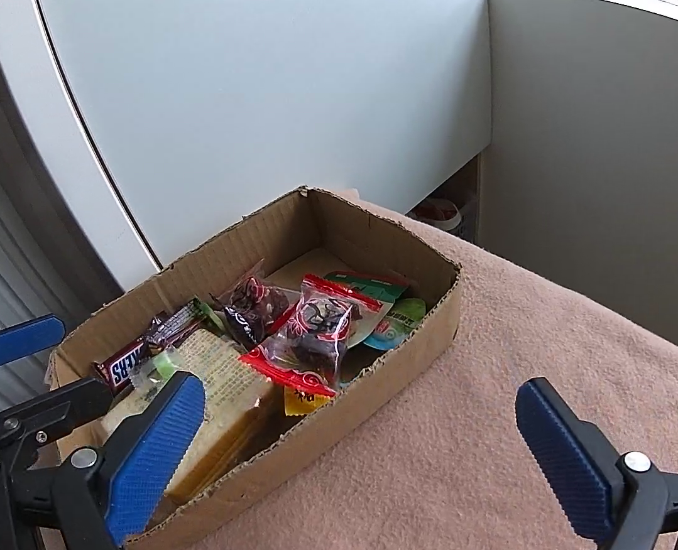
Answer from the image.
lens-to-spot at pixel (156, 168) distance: 28.7 centimetres
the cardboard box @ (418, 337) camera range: 19.6 centimetres
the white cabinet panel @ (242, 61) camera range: 29.7 centimetres
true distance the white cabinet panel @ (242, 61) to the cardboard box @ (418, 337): 27.4 centimetres
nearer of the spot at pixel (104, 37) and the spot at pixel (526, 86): the spot at pixel (104, 37)
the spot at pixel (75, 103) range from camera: 21.4 centimetres
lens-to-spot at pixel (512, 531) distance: 15.8 centimetres
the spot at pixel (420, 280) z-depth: 25.5 centimetres
